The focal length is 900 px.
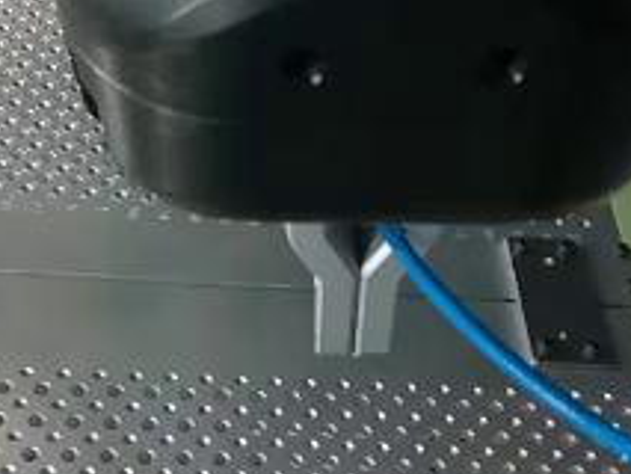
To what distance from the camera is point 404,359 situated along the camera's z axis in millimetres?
538

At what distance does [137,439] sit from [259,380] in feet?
0.255

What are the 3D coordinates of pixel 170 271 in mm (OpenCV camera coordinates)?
(-90, 21, 555)

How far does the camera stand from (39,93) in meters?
0.641

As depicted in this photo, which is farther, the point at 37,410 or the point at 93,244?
the point at 93,244

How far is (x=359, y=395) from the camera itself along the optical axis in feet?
1.695

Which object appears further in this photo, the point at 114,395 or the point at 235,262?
the point at 235,262

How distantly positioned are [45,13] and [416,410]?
16.62 inches

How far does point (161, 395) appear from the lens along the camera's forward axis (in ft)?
1.632

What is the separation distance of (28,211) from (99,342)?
111mm

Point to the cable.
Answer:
[599,422]

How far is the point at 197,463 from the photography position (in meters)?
0.474

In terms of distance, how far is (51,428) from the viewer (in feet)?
1.558

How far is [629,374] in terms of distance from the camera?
557 mm

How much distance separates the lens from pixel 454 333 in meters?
0.557

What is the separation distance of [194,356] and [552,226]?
27.1cm

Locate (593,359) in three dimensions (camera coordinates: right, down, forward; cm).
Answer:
(17.1, 7.6, 55.6)

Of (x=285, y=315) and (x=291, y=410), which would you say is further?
(x=285, y=315)
